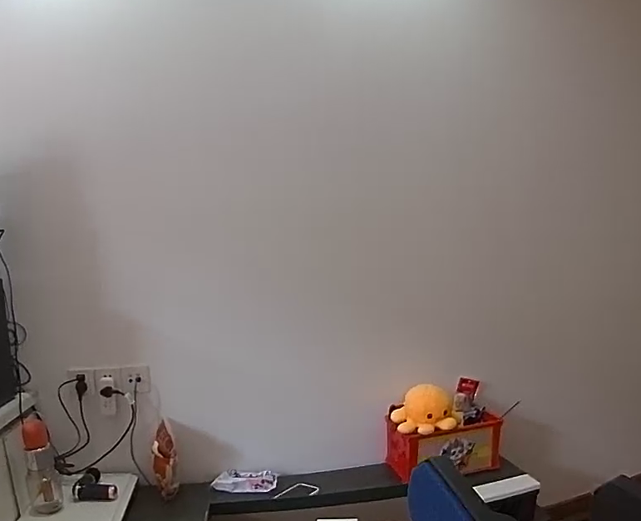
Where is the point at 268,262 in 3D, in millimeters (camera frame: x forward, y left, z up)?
(1514, 155, -6)

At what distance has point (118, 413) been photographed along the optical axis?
4.572 feet

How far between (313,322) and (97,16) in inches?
47.74

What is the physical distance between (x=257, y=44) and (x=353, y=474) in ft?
4.508

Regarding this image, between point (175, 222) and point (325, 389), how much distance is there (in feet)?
2.210

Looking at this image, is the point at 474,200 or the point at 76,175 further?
the point at 474,200

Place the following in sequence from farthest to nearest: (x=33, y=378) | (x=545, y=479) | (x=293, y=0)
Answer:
(x=545, y=479) > (x=293, y=0) > (x=33, y=378)

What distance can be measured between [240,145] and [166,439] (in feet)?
2.954

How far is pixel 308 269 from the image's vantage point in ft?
5.045

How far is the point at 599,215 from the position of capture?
5.862 ft

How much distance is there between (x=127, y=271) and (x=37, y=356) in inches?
15.31

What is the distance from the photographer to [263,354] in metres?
1.501

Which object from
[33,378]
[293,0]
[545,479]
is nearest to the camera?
[33,378]

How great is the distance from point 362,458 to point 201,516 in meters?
0.563

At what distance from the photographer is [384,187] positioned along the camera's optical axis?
1601mm

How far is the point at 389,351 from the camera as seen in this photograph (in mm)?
1584

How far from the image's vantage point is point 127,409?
1.400m

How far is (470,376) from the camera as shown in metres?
1.644

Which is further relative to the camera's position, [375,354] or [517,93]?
[517,93]

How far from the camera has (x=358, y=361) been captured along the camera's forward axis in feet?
5.122

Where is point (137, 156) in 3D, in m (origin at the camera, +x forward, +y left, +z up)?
(1.449, 0.535, 0.319)

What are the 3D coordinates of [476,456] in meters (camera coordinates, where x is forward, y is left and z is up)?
(1.418, -0.496, -0.561)

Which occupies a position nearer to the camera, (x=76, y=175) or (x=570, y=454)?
(x=76, y=175)
